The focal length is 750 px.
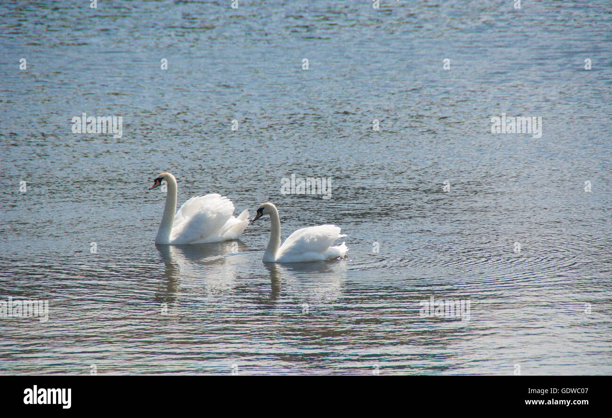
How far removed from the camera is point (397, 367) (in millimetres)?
6680

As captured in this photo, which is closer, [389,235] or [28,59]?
[389,235]

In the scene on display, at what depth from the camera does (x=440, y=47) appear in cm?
2397

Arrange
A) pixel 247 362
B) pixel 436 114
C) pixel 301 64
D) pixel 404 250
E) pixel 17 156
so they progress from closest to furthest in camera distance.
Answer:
1. pixel 247 362
2. pixel 404 250
3. pixel 17 156
4. pixel 436 114
5. pixel 301 64

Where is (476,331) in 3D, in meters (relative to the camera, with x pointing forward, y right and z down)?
(7.62, 1.73, 1.24)

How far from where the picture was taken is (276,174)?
1388 centimetres

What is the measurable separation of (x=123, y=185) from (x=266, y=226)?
10.2 feet

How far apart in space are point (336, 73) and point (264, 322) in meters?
14.4

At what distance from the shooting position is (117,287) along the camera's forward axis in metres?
8.95

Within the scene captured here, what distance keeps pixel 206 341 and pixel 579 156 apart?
9.88 meters

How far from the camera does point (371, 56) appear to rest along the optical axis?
23.0 metres

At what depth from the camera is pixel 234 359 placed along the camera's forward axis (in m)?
6.90

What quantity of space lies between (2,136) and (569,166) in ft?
38.2

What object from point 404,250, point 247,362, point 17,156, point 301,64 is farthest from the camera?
point 301,64

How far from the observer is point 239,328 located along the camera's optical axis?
771 centimetres

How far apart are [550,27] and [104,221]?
1962cm

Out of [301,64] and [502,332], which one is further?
[301,64]

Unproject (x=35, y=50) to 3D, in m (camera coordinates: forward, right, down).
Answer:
(24.17, -8.72, -5.12)

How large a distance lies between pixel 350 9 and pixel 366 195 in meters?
18.9

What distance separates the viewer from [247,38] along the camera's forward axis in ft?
83.7

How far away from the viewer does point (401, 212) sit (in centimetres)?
1189

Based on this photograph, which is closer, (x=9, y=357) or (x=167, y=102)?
(x=9, y=357)

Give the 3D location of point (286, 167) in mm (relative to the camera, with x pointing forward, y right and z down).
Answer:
(14219, -361, -784)
